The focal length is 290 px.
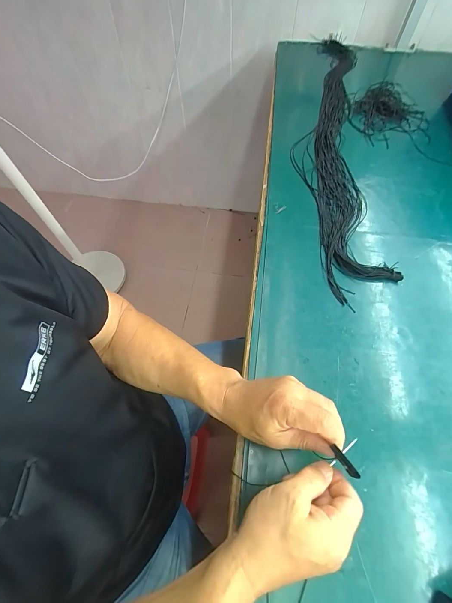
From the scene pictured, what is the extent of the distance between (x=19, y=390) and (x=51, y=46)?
4.792 ft

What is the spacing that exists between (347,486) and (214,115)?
4.197 feet

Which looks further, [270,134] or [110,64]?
[110,64]

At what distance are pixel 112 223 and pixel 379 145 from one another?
4.213 feet

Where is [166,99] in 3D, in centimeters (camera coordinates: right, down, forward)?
(-22.8, -77.7, 113.7)

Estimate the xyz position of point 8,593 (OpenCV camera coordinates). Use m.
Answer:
(-0.140, 0.187, 0.188)

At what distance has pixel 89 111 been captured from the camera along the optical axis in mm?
1263

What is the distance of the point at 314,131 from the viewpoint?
0.674 m

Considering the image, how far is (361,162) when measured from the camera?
633 mm

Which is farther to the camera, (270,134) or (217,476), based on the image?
(217,476)

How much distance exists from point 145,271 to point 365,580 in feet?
4.424

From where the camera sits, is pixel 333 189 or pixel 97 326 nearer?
pixel 97 326

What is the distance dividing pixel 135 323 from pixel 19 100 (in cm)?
147.7

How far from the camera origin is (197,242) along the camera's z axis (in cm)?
148.7

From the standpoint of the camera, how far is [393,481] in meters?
0.341

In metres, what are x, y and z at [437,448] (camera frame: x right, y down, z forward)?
(0.258, 0.180, 0.358)

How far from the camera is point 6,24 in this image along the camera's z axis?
1.099 m

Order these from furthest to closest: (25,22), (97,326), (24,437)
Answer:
1. (25,22)
2. (97,326)
3. (24,437)

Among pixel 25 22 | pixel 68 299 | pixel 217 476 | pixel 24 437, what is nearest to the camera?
pixel 24 437

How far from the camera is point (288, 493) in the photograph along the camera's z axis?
0.834 ft

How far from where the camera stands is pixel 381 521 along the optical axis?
321 mm

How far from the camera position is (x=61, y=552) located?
245mm

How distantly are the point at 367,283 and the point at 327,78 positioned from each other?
0.674 meters
